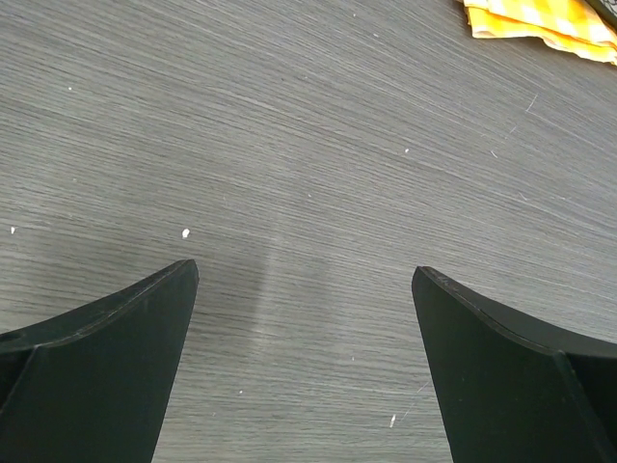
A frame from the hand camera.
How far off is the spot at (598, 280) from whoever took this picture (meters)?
0.367 m.
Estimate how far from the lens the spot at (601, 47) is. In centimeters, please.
38.6 cm.
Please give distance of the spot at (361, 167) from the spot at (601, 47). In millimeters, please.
324 mm.
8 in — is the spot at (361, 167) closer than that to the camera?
Nope.
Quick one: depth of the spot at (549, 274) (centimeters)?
33.9 cm.
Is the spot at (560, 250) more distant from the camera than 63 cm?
Nope.
